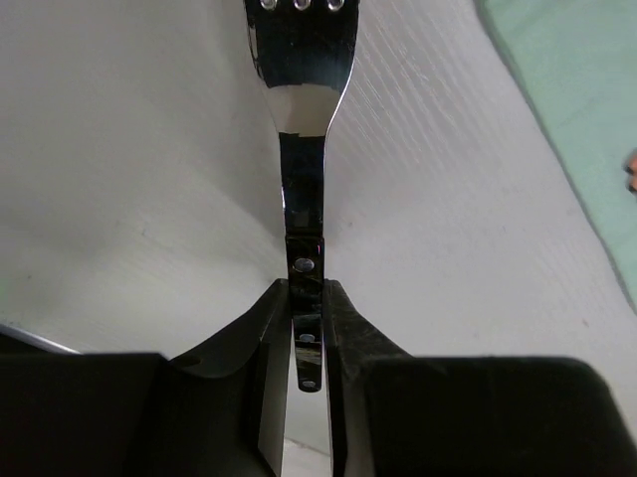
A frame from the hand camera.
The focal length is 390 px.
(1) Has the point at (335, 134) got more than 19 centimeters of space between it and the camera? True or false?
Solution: false
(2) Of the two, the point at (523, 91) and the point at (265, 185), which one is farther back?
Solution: the point at (265, 185)
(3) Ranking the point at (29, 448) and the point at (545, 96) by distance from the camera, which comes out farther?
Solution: the point at (545, 96)
